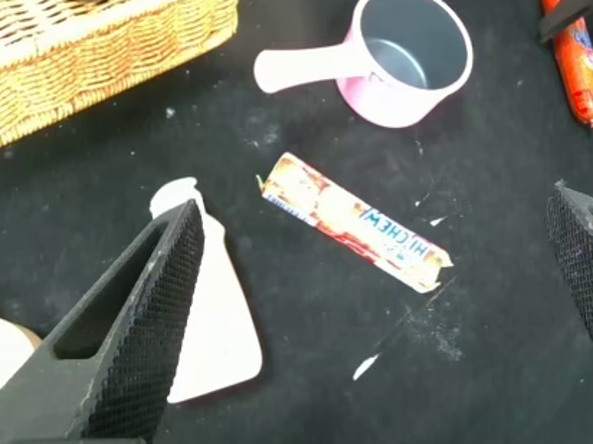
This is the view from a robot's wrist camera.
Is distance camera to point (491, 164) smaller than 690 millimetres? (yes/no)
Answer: Yes.
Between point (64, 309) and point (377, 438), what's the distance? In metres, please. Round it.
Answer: About 0.19 metres.
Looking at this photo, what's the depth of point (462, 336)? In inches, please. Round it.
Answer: About 12 inches.
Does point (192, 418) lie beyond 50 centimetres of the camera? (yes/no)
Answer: No.
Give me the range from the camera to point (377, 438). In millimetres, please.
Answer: About 266 millimetres.
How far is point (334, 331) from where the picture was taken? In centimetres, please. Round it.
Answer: About 28 centimetres.
